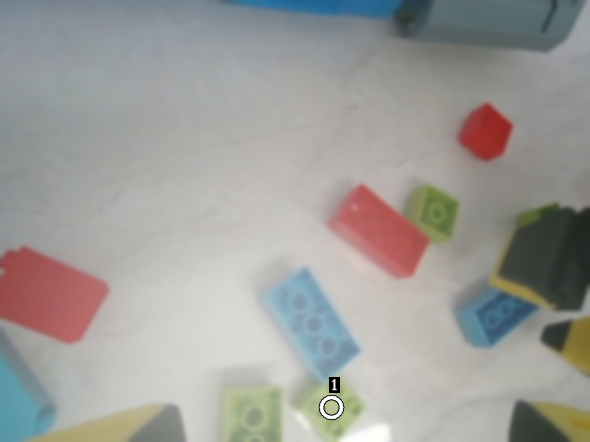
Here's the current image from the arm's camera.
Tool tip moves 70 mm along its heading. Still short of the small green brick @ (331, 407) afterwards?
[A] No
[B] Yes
[B]
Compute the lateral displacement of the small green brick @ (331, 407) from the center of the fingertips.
left 7 mm
